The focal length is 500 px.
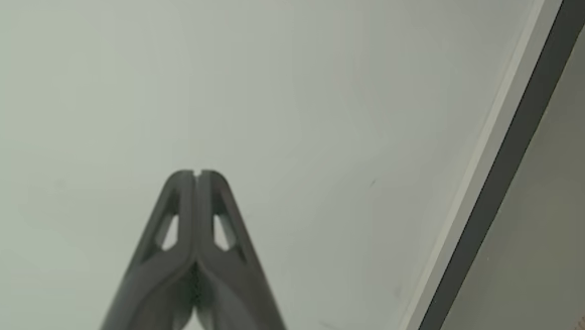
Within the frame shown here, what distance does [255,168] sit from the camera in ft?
2.076

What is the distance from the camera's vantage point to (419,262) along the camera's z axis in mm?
782

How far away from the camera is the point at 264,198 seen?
661 mm

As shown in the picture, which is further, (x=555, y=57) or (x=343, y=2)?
(x=555, y=57)

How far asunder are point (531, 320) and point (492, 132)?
24.8 cm

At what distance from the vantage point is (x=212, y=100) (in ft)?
1.880

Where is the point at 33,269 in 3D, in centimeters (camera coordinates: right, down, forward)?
(-36.6, 15.0, 64.2)

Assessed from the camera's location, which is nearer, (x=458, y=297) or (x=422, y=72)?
(x=422, y=72)

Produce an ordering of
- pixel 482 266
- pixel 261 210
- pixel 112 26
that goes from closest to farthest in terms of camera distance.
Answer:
pixel 112 26, pixel 261 210, pixel 482 266

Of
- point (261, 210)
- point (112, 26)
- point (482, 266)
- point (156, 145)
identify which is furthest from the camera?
point (482, 266)

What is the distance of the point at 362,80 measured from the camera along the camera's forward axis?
604mm

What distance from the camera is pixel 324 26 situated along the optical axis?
1.833 feet

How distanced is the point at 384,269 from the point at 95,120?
48.0 cm

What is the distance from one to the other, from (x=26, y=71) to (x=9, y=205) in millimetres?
190

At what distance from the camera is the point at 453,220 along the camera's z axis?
73.9cm

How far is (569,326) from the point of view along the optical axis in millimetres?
632

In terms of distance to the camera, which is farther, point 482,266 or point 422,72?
point 482,266

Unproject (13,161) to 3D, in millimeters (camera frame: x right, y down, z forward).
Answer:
(-345, -3, 554)

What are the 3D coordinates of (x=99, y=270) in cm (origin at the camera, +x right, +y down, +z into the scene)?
(-27.7, 15.3, 66.5)

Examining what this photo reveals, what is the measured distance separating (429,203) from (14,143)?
55.9cm

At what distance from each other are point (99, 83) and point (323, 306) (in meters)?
0.486

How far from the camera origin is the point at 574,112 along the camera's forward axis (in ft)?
2.113

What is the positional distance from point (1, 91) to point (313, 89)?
366mm
